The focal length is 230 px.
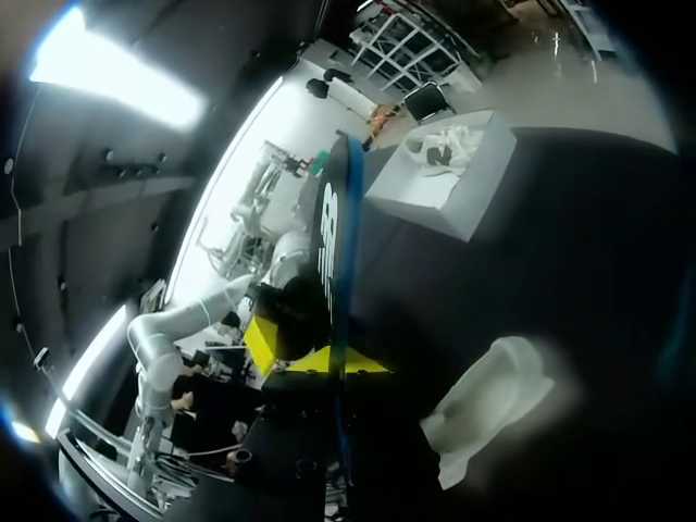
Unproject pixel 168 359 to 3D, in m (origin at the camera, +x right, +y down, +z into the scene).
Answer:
(-0.426, 0.237, 0.412)

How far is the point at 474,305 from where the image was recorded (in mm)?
323

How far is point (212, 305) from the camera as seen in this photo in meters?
0.608

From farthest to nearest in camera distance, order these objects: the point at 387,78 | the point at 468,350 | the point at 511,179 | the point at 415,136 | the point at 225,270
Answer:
1. the point at 387,78
2. the point at 225,270
3. the point at 415,136
4. the point at 511,179
5. the point at 468,350

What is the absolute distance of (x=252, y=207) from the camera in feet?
4.726

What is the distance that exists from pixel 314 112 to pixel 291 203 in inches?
79.16

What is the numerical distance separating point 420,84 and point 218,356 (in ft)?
20.470

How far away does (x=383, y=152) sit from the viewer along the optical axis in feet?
3.586

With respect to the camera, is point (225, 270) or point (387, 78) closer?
point (225, 270)

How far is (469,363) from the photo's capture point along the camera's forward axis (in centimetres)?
27.9

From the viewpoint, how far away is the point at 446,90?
2539 mm

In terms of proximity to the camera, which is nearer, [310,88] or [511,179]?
[511,179]

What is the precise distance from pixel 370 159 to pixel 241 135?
3.908 m

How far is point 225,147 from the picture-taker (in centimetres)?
384.7

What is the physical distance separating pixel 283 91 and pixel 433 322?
5.047 metres

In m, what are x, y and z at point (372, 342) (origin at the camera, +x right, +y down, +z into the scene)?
(0.072, 0.179, 0.498)

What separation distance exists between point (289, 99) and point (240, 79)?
3.932 ft

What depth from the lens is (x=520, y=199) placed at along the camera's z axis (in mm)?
310

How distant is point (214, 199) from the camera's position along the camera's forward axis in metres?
4.231

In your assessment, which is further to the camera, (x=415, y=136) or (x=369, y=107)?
(x=369, y=107)

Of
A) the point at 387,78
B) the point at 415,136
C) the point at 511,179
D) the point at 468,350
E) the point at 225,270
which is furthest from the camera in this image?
the point at 387,78

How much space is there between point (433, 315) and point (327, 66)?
17.075 ft

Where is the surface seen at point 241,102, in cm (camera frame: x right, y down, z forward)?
(-200.7, -326.8, 352.1)
